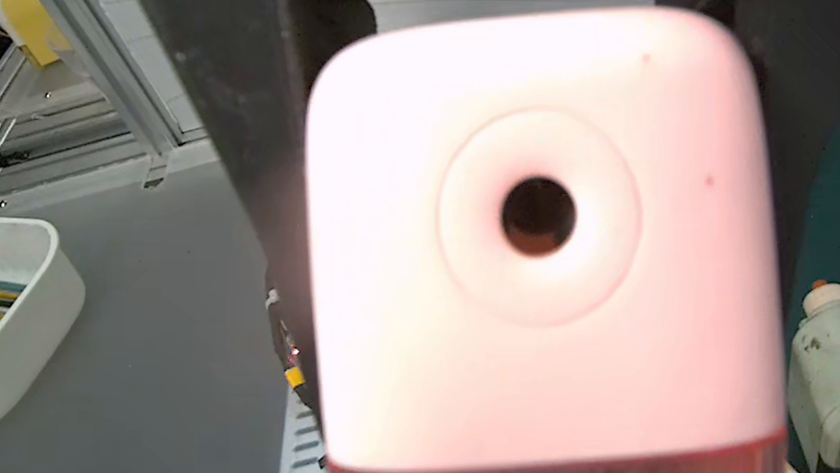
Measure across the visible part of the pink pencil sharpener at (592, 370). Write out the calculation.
Actual span ~ 5.1 cm
Edge pixels: (320, 393), (783, 355)
Apparent span = sqrt((783 - 320)**2 + (393 - 355)**2) = 465 px
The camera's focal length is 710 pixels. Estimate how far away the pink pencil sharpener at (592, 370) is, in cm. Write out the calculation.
Depth = focal length * actual span / apparent span = 710 * 5.1 / 465 = 7.8 cm
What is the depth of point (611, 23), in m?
0.076
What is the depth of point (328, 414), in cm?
8.0
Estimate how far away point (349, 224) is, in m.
0.077
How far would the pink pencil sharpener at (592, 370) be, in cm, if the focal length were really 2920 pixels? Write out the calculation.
Depth = focal length * actual span / apparent span = 2920 * 5.1 / 465 = 32.0 cm
